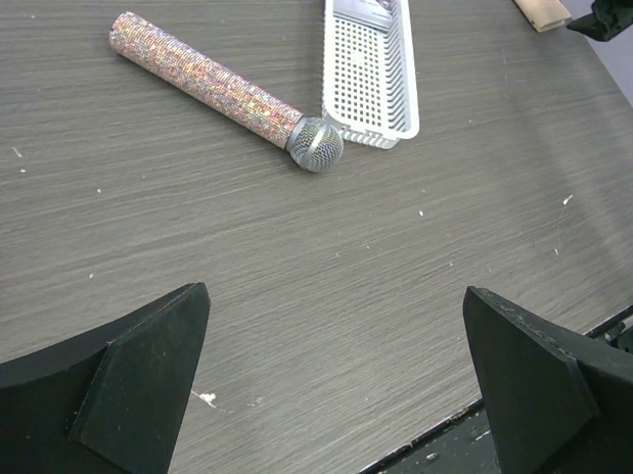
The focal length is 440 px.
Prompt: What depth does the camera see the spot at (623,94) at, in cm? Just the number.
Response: 71.4

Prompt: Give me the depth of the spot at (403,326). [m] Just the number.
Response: 0.408

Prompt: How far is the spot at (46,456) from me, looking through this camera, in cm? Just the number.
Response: 7.1

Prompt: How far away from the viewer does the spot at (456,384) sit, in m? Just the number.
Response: 0.402

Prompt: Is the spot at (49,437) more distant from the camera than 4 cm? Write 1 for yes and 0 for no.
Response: 1

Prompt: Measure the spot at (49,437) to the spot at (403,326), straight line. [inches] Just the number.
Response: 14.3

